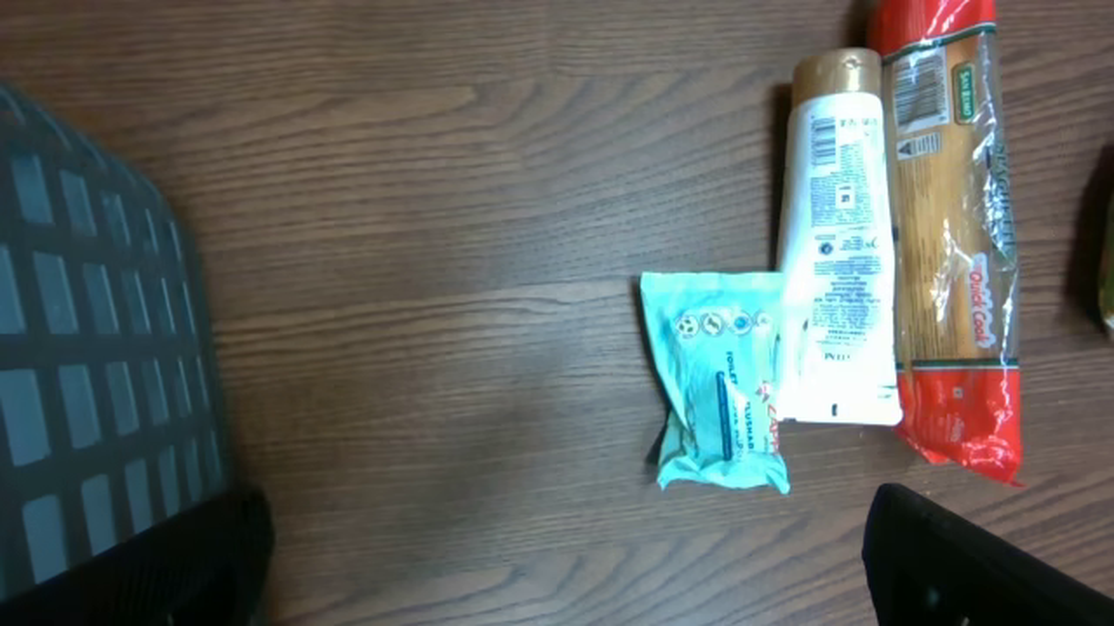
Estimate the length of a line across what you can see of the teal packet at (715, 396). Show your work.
Actual span ≈ 12.1 cm
Opposite edges: (711, 273), (718, 483)
Span in the image = √((718 - 711)² + (483 - 273)²) = 210 px
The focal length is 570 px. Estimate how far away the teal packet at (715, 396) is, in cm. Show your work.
Distance from the camera = focal length · actual span / span in the image = 570 · 12.1 / 210 = 32.8 cm
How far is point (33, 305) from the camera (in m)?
0.170
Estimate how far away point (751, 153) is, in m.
0.353
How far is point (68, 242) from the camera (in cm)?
19.4
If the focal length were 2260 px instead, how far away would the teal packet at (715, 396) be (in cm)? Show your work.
Distance from the camera = focal length · actual span / span in the image = 2260 · 12.1 / 210 = 130.2 cm
